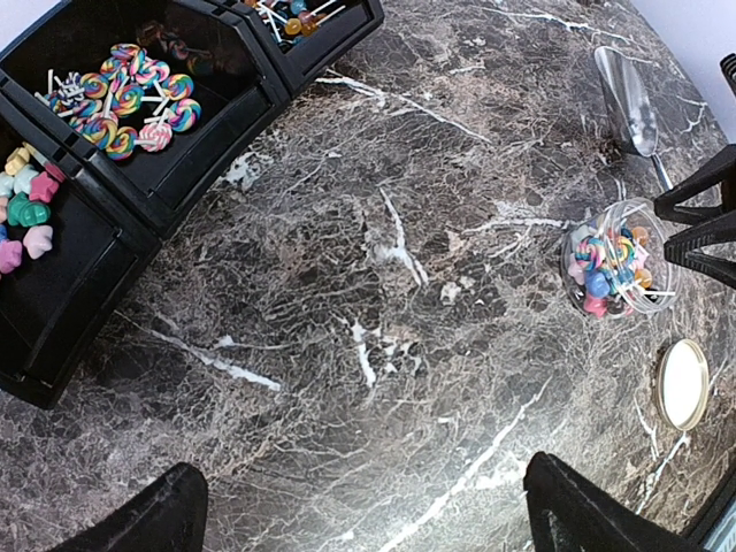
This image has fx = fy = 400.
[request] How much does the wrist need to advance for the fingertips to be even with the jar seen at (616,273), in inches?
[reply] 6 in from the fingertips.
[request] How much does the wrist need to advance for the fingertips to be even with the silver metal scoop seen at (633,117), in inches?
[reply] 11 in from the fingertips.
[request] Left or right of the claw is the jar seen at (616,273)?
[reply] Right!
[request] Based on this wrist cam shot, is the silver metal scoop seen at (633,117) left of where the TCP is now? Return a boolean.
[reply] false
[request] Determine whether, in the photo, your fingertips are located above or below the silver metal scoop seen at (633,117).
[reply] In the photo, the fingertips are below the silver metal scoop seen at (633,117).
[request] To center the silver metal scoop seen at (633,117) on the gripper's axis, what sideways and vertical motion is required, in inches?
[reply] It's 10 in right and 4 in up in the gripper's frame.
